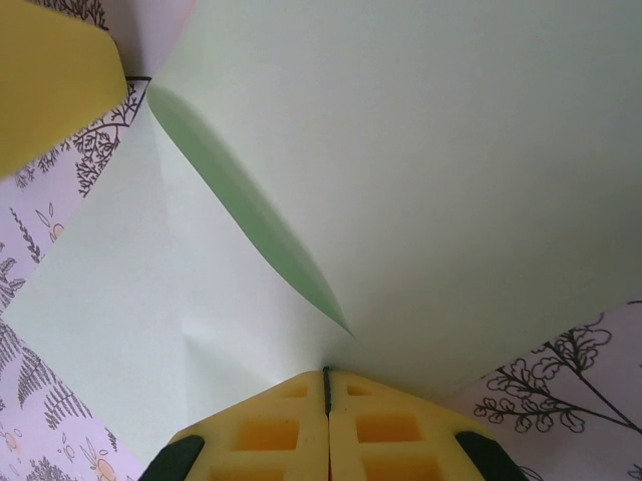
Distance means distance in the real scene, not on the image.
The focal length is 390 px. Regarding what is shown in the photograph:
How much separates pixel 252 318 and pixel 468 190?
60 millimetres

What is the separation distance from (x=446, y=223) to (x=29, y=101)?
3.08 inches

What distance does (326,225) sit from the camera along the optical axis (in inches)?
3.23

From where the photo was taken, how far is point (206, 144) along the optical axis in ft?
0.298

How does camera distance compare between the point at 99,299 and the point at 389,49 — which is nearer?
the point at 389,49

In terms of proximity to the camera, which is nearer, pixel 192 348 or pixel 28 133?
pixel 28 133

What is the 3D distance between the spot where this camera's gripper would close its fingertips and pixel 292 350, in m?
0.013

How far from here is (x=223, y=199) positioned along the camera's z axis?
0.093m

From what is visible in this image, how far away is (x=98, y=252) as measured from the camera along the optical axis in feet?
0.397

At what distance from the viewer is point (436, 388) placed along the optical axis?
8.1 centimetres

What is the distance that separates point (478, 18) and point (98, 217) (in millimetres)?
111

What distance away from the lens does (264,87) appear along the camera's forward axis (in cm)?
8.0

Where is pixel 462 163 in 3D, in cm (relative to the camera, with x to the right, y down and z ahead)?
(2.4, -1.3, 6.7)

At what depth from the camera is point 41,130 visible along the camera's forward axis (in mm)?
72

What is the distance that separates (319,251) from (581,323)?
50 millimetres

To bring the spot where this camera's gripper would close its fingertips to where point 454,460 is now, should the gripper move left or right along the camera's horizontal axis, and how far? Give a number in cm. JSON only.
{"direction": "right", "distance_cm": 1.8}

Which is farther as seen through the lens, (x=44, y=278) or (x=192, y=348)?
(x=44, y=278)

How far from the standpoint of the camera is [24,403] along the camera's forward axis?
0.178m

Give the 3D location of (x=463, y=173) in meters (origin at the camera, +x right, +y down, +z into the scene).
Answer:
(0.024, -0.011, 0.067)

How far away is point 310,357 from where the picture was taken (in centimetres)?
9.3

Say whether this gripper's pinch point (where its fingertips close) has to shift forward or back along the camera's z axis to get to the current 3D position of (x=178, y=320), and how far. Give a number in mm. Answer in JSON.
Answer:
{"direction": "forward", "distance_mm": 18}

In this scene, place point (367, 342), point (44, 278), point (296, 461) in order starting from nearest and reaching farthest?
point (296, 461), point (367, 342), point (44, 278)

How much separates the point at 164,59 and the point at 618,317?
104 mm

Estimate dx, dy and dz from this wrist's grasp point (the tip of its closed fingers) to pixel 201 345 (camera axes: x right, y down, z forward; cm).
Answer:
(-3.6, -0.6, 1.6)

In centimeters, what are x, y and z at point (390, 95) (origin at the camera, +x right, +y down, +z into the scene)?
(1.2, -2.6, 6.9)

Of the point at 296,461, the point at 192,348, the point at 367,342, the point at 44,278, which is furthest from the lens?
the point at 44,278

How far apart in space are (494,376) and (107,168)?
0.110 meters
